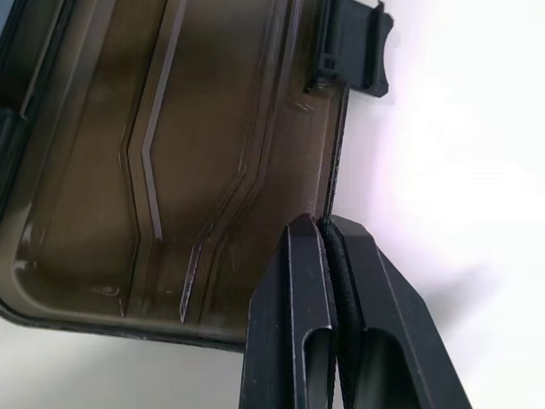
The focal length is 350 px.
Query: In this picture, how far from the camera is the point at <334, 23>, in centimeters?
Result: About 10.9 cm
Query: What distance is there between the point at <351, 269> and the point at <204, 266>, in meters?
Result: About 0.043 m
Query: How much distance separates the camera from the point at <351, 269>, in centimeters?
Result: About 6.8 cm
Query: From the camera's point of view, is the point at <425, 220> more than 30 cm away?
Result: No
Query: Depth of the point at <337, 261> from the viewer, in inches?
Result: About 2.9 in
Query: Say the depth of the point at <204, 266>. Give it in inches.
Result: About 3.8 in
